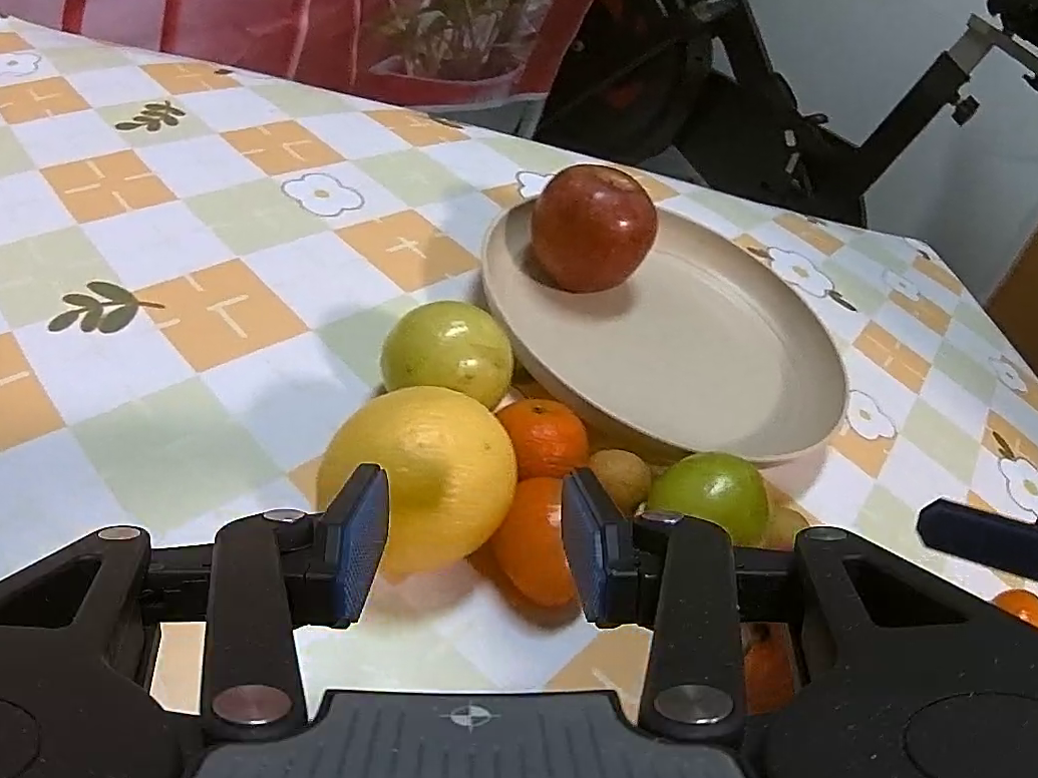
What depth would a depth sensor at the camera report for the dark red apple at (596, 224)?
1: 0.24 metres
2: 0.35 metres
2
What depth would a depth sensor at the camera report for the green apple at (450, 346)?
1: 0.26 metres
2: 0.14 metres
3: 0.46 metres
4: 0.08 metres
1
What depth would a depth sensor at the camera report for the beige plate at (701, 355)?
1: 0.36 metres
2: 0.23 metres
1
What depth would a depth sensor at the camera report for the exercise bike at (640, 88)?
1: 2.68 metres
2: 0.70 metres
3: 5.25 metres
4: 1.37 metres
4
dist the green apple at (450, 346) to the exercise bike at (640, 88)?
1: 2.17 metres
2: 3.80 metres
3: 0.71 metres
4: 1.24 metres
4
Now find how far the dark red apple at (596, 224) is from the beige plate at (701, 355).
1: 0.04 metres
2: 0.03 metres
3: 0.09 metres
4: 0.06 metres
3
